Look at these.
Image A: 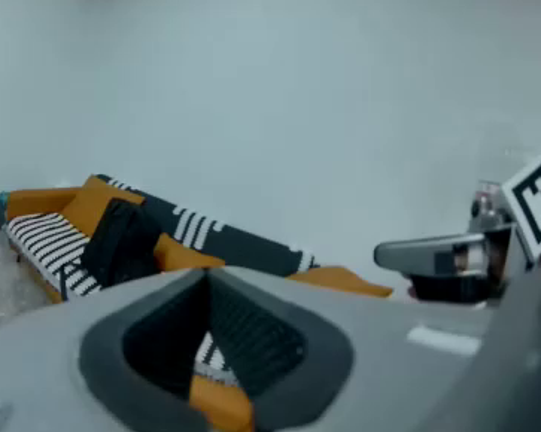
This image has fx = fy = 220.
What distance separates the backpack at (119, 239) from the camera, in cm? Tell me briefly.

Approximately 73.9 cm.

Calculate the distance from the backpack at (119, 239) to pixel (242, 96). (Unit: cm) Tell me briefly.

About 96.1 cm.

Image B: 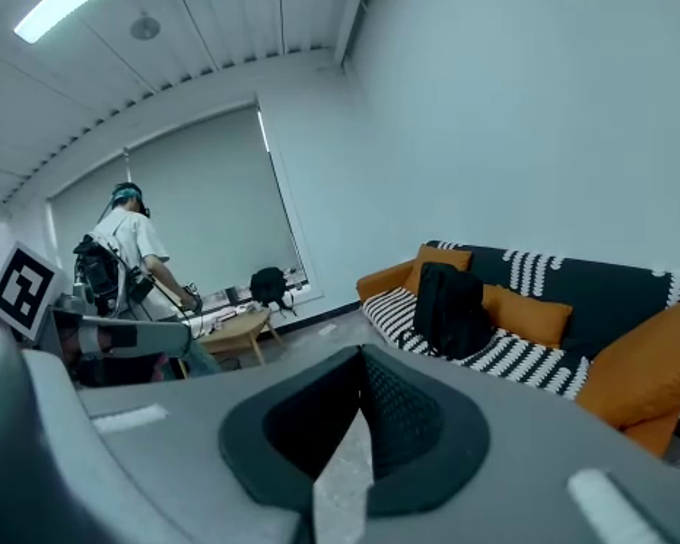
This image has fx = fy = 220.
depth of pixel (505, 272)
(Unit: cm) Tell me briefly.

About 97.2 cm from the camera.

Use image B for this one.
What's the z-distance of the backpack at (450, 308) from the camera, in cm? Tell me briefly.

It's 79.2 cm away.

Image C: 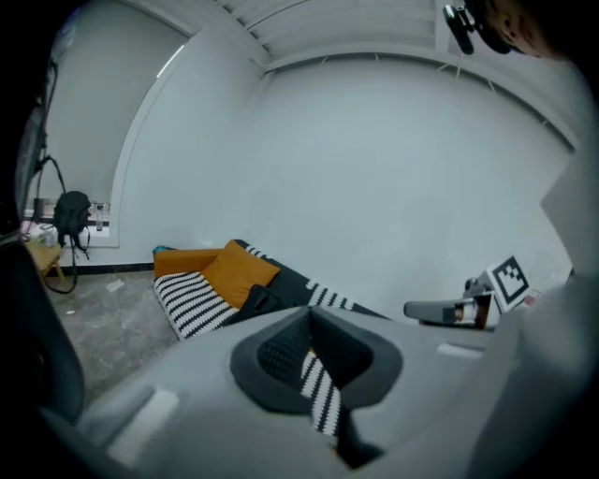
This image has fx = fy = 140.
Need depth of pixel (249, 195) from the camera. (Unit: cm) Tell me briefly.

Close to 122.4 cm.

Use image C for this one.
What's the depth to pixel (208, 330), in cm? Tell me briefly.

Pixel (208, 330) sits about 56.8 cm away.

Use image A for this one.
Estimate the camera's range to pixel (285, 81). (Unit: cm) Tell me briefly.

Depth: 107.7 cm.

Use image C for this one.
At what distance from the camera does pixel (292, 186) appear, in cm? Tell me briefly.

The camera is 104.1 cm from pixel (292, 186).

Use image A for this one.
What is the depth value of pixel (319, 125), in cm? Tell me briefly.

Close to 109.9 cm.

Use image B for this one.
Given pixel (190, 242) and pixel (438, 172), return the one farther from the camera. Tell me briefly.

Pixel (190, 242), it's more distant.

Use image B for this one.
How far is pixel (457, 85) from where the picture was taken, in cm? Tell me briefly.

It's roughly 85.1 cm from the lens.

